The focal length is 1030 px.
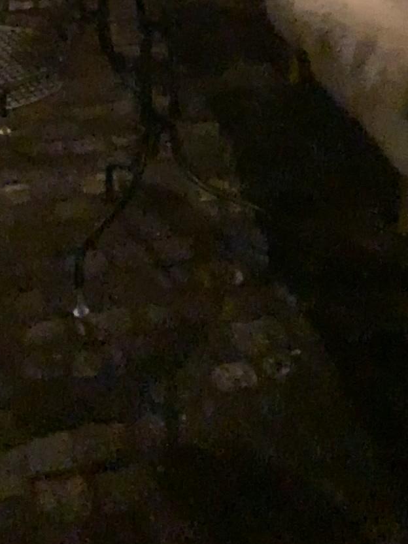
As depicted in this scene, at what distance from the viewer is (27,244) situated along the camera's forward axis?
2332mm

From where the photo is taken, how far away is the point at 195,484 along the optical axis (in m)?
1.74

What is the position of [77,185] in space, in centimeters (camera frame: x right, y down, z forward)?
(-31, -21, 255)

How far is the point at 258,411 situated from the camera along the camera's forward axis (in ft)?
6.12

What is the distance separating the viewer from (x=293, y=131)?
2708 mm

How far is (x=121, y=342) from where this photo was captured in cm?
204

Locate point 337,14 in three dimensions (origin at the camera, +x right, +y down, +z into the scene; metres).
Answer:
(0.26, -0.51, 2.01)

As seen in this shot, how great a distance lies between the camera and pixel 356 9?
2.02 meters

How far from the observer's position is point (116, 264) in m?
2.25

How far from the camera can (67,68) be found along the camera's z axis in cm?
318

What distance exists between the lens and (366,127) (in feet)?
6.13
